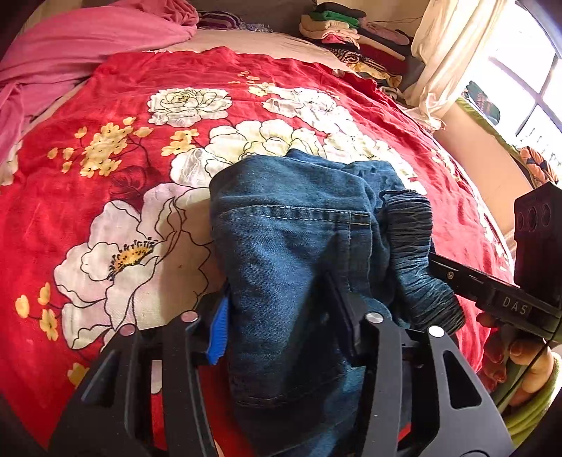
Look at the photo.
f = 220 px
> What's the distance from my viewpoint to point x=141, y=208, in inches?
5.4 in
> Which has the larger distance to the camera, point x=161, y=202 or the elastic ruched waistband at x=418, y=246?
Point x=161, y=202
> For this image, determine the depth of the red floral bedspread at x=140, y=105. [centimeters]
20.0 cm
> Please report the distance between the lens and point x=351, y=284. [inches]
4.1 in
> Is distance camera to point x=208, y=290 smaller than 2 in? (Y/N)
N
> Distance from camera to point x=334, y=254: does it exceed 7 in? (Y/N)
N
